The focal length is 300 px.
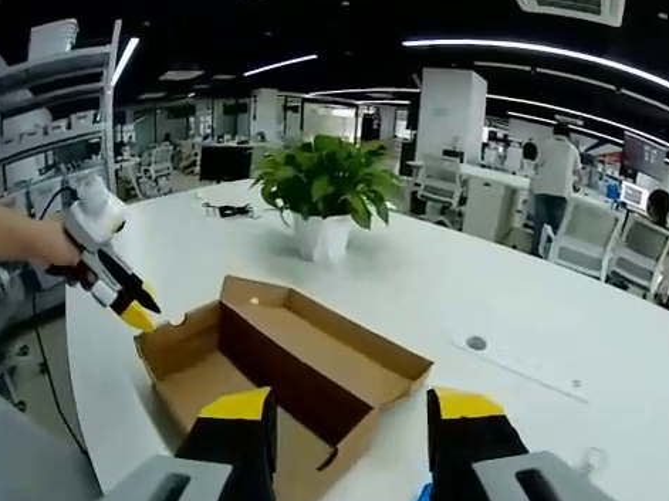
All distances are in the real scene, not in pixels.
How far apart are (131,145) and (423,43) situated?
5.728 meters

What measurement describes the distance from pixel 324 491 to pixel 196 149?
21.746 feet

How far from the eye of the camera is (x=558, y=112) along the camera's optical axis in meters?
4.368

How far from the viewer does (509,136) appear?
508.2 cm

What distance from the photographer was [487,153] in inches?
193.06

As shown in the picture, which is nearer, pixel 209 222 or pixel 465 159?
pixel 209 222

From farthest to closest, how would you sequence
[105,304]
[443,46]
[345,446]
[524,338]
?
[443,46], [524,338], [105,304], [345,446]

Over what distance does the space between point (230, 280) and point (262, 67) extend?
614.7 centimetres

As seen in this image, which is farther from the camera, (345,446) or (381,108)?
(381,108)

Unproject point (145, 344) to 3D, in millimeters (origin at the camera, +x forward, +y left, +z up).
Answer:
(340, 263, -126)

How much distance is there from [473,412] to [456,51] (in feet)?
17.749

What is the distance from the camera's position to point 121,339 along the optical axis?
440 millimetres

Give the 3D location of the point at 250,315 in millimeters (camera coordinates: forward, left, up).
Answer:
(442, 130, -100)

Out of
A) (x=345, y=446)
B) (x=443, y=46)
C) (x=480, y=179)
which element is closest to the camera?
(x=345, y=446)

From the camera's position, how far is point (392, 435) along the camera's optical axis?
31.8 centimetres

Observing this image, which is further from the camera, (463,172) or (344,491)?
(463,172)

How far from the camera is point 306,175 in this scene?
67.0 centimetres

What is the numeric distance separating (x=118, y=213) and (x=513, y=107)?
6.711 metres

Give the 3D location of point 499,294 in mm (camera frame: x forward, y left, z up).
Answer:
(636, -394, -104)

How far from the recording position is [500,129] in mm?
5162

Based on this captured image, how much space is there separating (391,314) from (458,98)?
5.425 meters

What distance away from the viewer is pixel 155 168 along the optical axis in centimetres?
453.8

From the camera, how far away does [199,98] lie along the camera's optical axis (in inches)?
221.22
